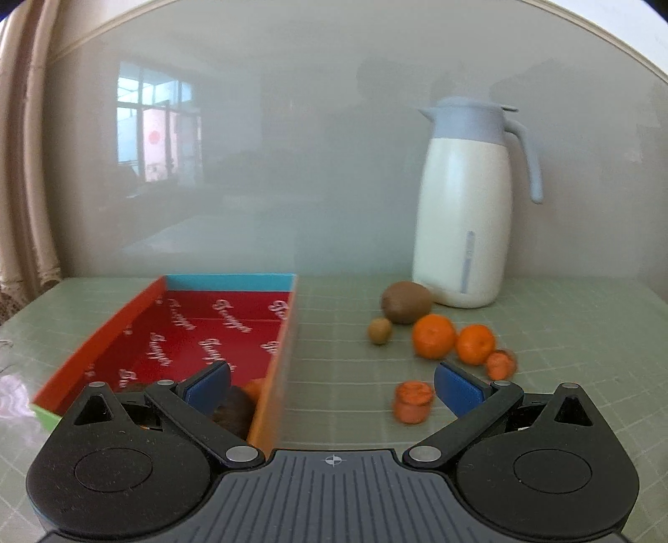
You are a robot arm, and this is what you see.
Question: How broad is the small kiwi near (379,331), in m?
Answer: 0.025

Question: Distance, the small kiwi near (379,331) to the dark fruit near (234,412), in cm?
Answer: 16.3

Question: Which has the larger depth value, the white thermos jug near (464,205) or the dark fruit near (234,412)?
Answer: white thermos jug

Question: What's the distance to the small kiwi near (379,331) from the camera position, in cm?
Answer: 29.8

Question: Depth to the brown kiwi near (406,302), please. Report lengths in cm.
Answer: 32.8

